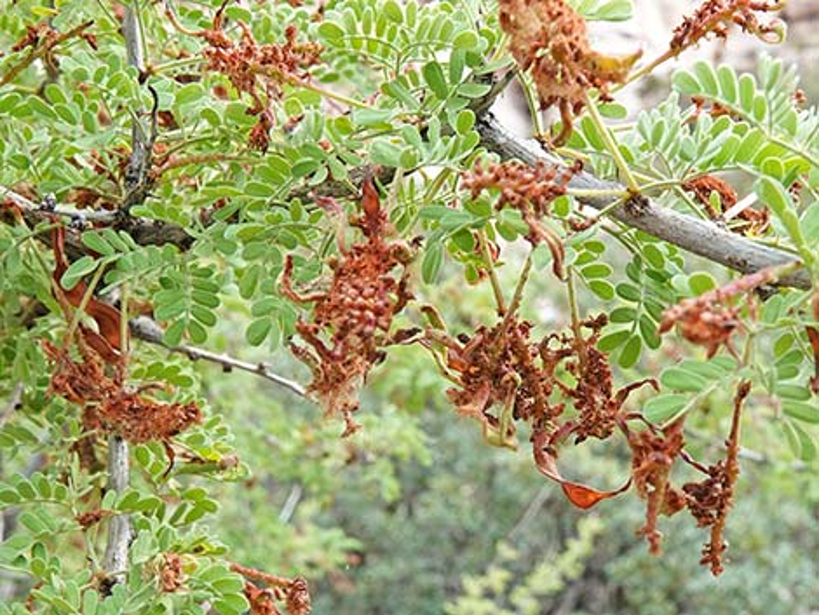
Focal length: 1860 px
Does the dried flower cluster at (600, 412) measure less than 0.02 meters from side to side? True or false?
False
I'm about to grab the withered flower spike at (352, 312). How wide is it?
0.035 meters
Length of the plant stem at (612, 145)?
0.034 meters
